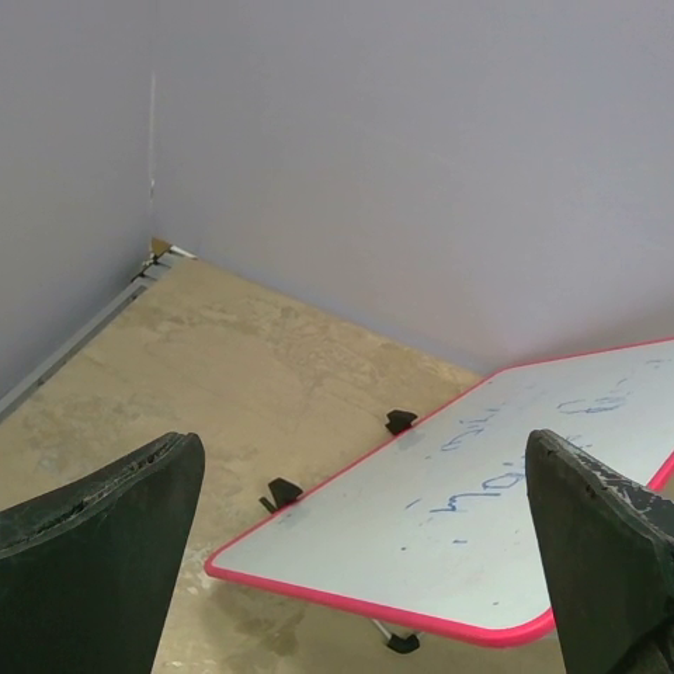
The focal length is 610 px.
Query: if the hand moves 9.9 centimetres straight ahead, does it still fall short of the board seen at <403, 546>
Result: No.
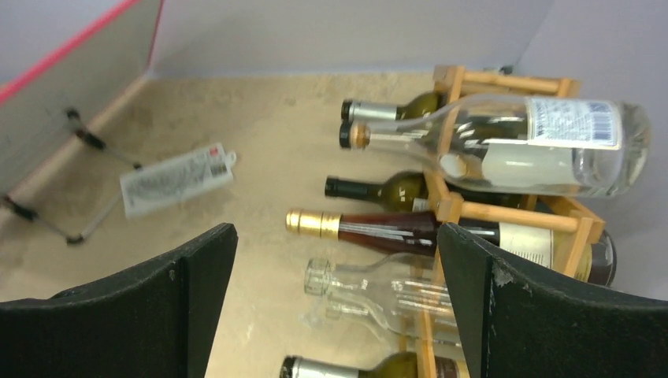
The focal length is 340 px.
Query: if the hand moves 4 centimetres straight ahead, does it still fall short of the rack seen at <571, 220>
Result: Yes.
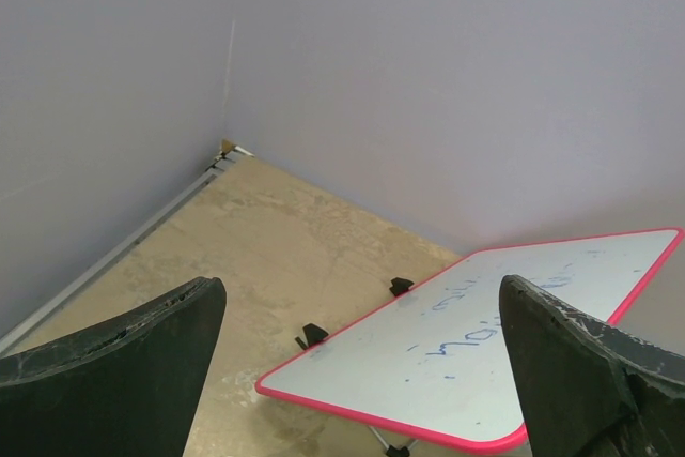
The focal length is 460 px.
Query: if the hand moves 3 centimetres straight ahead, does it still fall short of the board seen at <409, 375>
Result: Yes.
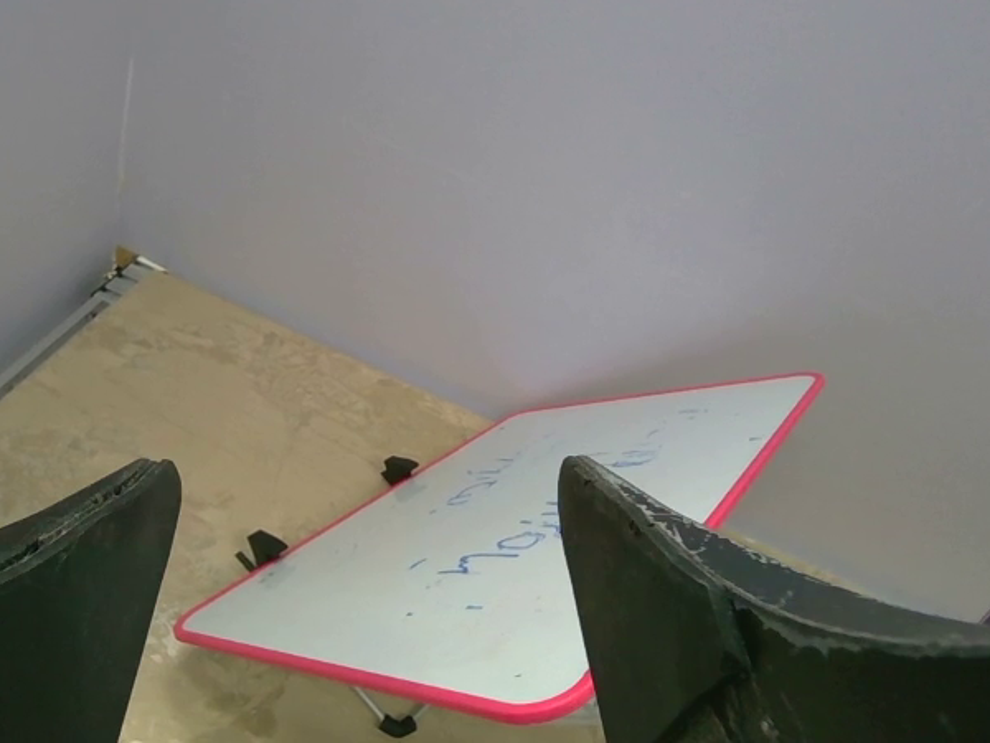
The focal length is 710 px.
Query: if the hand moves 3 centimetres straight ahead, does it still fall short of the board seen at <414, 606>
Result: Yes.
